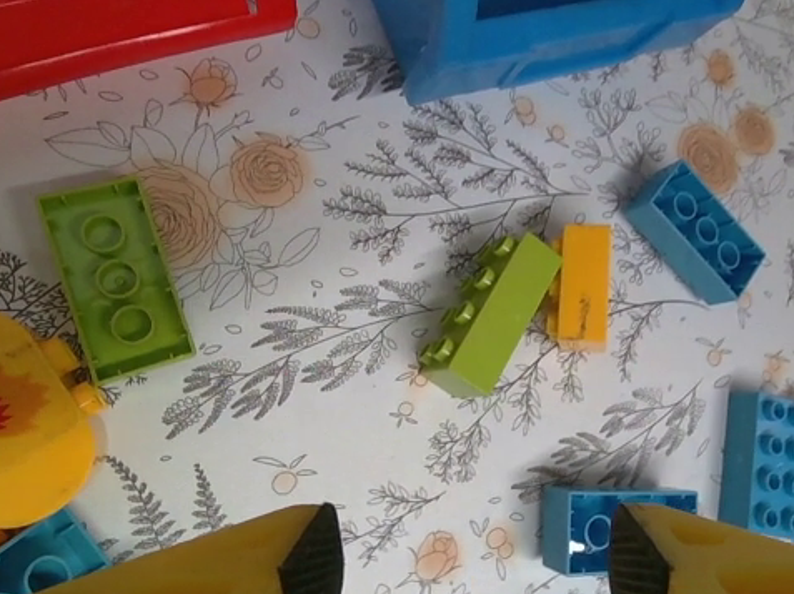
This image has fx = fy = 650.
**Hit the blue brick at (766, 453) sideways toward the farthest side edge of the frame. Which way is that, right or left?**
Left.

**If the camera image is displayed rotated a half-turn, which side, right or left, would the green brick at (503, 295) be on relative to the blue brick at (766, 453)?**
Right.

**Passing an item from the spot of the green brick at (503, 295) to the spot of the blue block at (678, 213), which image direction does it move: left or right?**
Right.

**If this photo were printed as a transparency, would the blue block at (678, 213) appear on the right or left when viewed face-up?**
Right.

